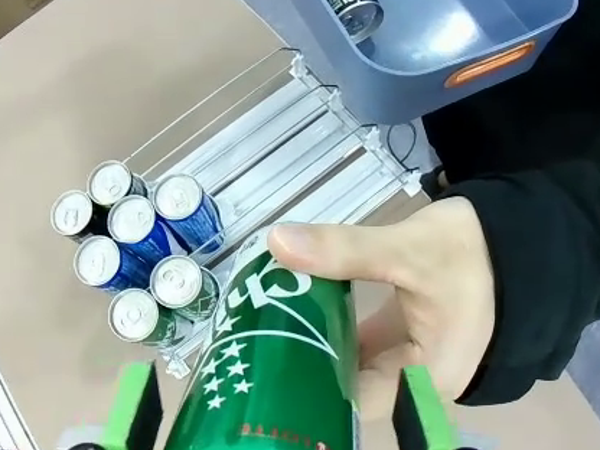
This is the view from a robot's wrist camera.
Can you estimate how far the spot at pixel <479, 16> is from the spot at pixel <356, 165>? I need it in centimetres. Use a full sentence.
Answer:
The segment joining the spot at pixel <356, 165> and the spot at pixel <479, 16> has a length of 26.4 centimetres.
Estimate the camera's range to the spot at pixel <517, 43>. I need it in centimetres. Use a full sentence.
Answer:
Relative to the camera, the spot at pixel <517, 43> sits at a depth of 34.7 centimetres.
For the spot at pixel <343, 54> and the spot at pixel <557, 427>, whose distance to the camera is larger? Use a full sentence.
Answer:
Ranking the spot at pixel <343, 54> and the spot at pixel <557, 427> by depth, the farther comes out as the spot at pixel <557, 427>.
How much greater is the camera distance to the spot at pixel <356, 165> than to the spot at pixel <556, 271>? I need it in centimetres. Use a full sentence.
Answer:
Along the optical axis, the spot at pixel <356, 165> is offset behind the spot at pixel <556, 271> by 41.3 centimetres.
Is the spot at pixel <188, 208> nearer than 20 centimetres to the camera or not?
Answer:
No.
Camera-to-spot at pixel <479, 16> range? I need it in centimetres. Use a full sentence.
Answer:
Relative to the camera, the spot at pixel <479, 16> sits at a depth of 44.3 centimetres.
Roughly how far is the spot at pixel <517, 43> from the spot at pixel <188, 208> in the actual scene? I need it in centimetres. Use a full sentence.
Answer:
Between the spot at pixel <517, 43> and the spot at pixel <188, 208>, the distance is 33.9 centimetres.
